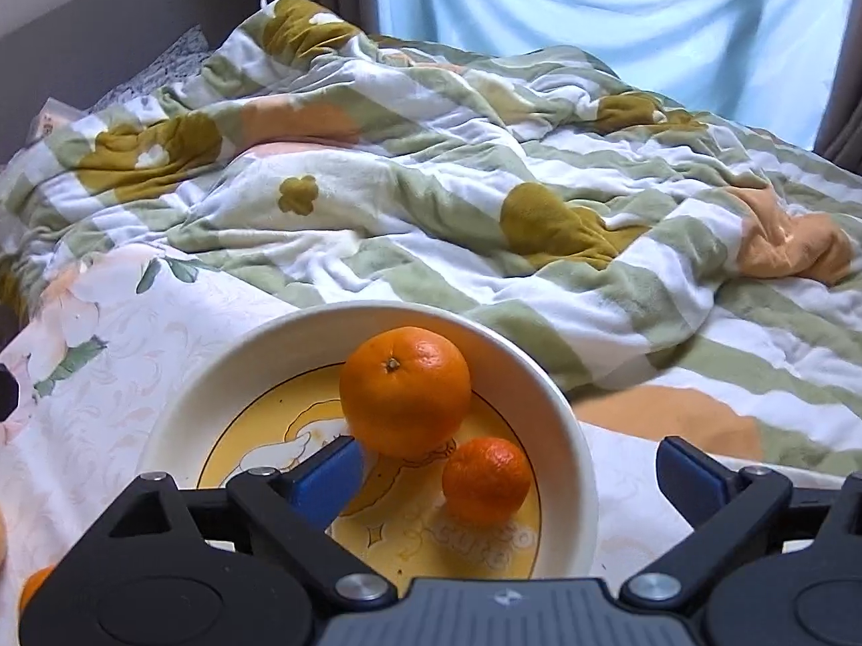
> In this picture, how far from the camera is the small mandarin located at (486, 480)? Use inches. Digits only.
7
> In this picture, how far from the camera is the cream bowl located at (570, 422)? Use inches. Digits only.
8
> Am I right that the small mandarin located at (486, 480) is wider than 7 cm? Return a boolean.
False
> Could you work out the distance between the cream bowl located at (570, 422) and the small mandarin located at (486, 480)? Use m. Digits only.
0.04
